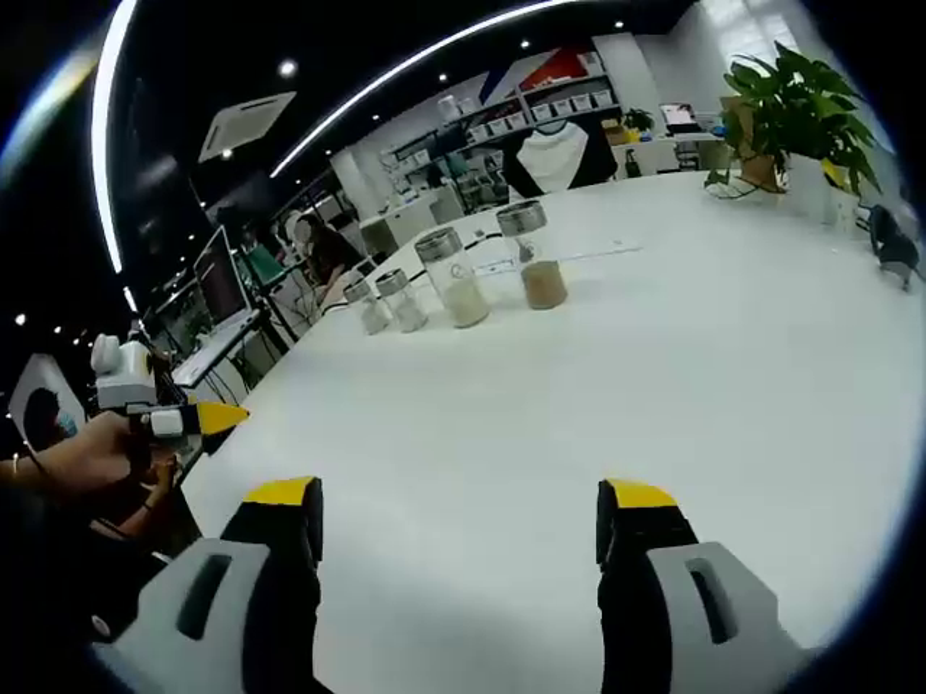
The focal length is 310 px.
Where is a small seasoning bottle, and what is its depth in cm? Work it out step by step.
Pixel: (394, 288)
Endpoints: (386, 272), (415, 330)
Apparent size = √((415 − 386)² + (330 − 272)²) = 65 px
Physical size ≈ 9.4 cm
Depth = focal length × physical size ÷ apparent size = 310 × 9.4 ÷ 65 = 44.8 cm
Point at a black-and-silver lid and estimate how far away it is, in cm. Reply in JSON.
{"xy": [436, 246], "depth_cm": 33.5}
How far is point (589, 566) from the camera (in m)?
0.124
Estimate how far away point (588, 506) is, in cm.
15.5
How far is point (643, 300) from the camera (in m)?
0.288
